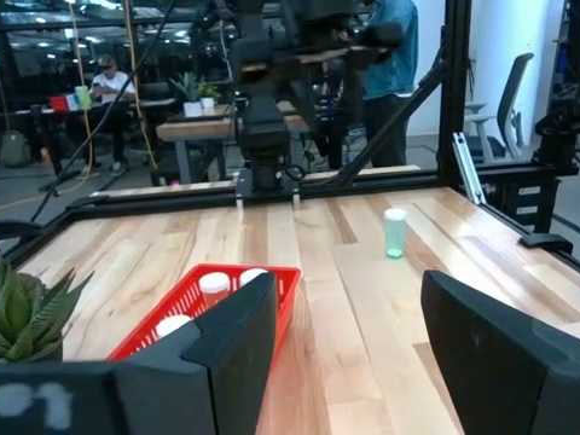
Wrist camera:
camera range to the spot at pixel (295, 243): 0.58 m
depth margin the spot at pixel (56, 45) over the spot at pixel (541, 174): 3.20 m
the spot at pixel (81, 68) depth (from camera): 4.01 m
